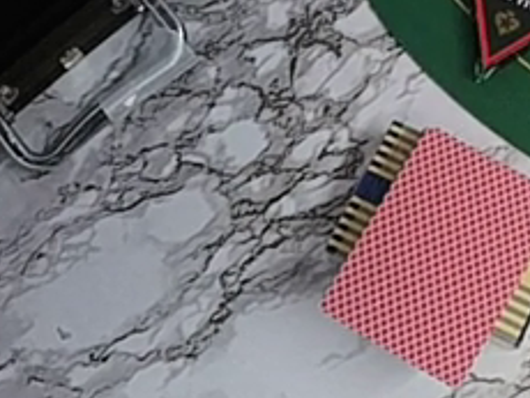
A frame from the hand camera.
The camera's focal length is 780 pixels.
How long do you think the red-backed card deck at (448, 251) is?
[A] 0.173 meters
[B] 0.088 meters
[B] 0.088 meters
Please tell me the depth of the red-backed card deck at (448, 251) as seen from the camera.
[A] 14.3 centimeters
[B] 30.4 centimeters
[B] 30.4 centimeters
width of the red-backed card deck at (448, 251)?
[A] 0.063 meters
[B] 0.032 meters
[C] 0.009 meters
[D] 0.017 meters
[A] 0.063 meters
